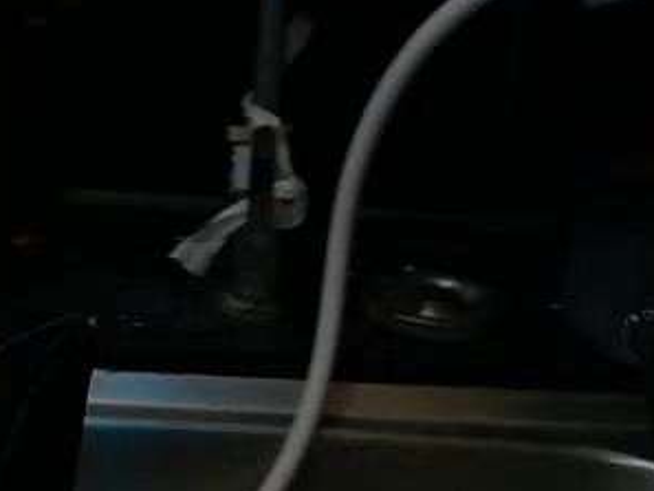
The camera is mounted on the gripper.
The distance of the spot at pixel (x=1, y=331) from the faucet seen at (x=274, y=135) is about 7.0 inches.
The spot at pixel (x=639, y=172) and the spot at pixel (x=188, y=456) are 10.7 inches apart.
From the lens, the spot at pixel (x=188, y=456) is about 17.9 inches away.
